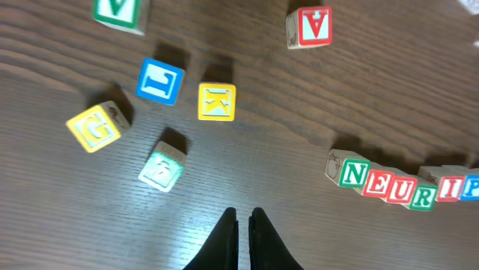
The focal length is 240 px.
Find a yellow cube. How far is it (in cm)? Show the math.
Location: (217, 100)
Edge pixels: (198, 101), (235, 103)
Size in the image = sqrt((235 - 198)^2 + (103 - 101)^2) = 37 px
Actual size: about 3.0 cm
Depth = focal length * actual size / size in the image = 240 * 3.0 / 37 = 19.5 cm
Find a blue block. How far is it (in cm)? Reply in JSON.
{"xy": [468, 195], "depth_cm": 27.0}
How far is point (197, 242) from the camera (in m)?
0.265
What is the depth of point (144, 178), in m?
0.207
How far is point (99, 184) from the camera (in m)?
0.233
